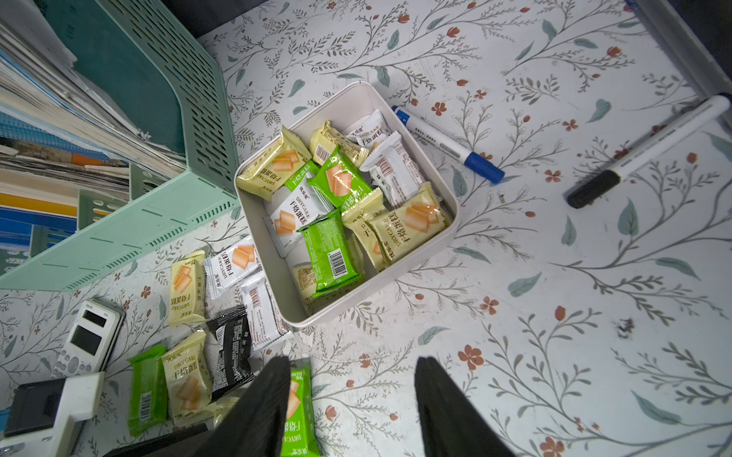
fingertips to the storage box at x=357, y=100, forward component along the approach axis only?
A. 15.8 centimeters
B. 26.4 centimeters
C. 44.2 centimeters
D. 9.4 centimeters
B
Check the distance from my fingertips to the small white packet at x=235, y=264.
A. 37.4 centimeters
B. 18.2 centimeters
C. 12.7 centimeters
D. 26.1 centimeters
D
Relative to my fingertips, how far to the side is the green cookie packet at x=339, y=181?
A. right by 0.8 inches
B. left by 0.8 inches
B
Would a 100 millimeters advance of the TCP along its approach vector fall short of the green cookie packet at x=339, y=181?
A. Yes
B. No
A
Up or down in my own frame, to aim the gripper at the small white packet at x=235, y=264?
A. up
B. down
B
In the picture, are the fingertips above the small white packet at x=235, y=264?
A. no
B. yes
A
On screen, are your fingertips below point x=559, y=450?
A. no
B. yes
A
